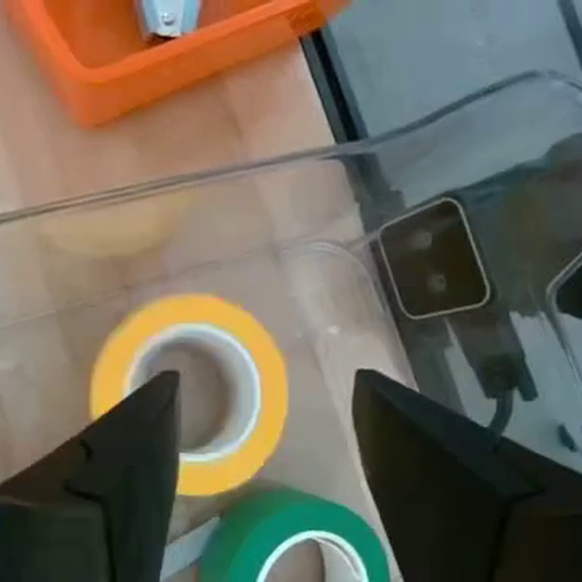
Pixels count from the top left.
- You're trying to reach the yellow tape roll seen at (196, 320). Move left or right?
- left
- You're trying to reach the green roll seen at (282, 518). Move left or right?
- right
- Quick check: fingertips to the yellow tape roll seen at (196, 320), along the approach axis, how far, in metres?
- around 0.072 metres
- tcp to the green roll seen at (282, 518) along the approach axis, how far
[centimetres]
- around 3.8 centimetres
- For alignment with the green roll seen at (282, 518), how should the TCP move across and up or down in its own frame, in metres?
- 0.011 metres right and 0.069 metres down
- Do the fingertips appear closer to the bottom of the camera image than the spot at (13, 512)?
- no
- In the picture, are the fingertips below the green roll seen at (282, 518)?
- no
